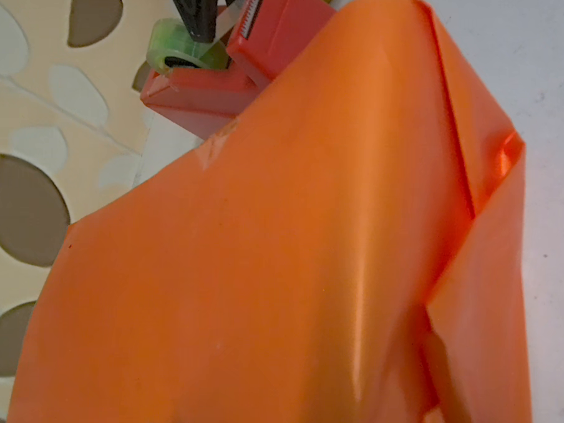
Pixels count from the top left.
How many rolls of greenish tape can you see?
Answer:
I can see one roll of greenish tape.
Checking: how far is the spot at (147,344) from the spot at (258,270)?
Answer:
5.3 cm
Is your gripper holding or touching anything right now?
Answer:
I can't clearly see my gripper holding or touching anything in this view.
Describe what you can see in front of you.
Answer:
A large, shiny orange sheet with folded edges fills most of the view. Behind it are a red tape dispenser with a greenish roll and part of something black. On the left is a cream surface with brown rounded shapes and pale leaves, and on the right is a plain whitish surface.
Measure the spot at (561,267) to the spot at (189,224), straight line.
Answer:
11.5 cm
